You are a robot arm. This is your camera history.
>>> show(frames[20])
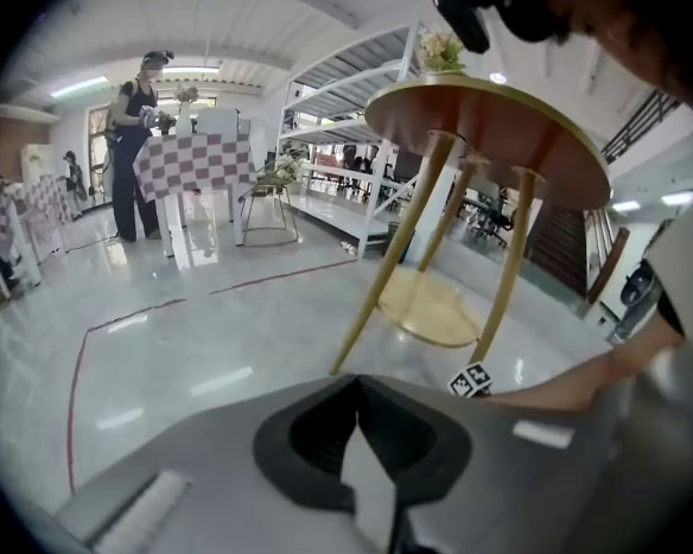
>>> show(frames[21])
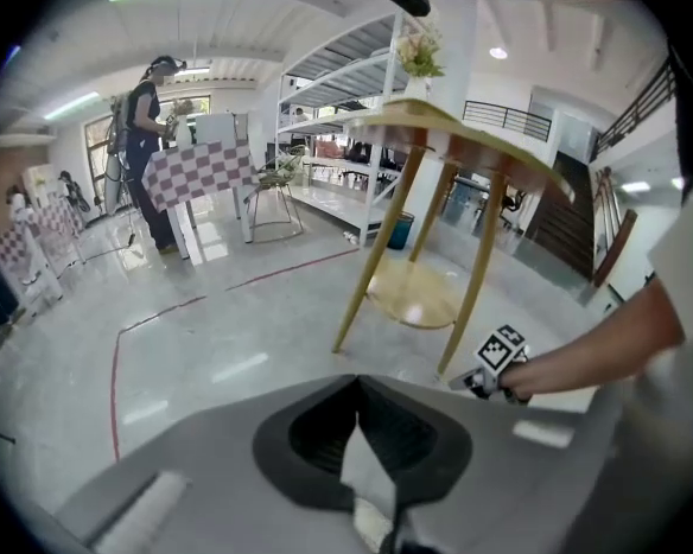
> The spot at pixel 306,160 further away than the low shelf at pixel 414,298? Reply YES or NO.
YES
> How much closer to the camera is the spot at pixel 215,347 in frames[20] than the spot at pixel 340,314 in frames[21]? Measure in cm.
30.7 centimeters
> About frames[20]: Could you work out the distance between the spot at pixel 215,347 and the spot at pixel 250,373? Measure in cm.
about 18.1 centimeters
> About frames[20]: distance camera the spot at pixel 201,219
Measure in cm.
about 168.3 centimeters
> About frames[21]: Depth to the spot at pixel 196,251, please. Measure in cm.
about 117.8 centimeters
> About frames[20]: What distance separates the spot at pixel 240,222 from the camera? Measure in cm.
about 114.3 centimeters
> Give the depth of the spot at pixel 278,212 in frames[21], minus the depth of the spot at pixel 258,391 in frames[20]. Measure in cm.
159.6 centimeters
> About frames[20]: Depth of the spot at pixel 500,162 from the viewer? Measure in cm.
about 30.4 centimeters
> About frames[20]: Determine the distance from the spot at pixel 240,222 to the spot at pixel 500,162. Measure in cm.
about 139.7 centimeters
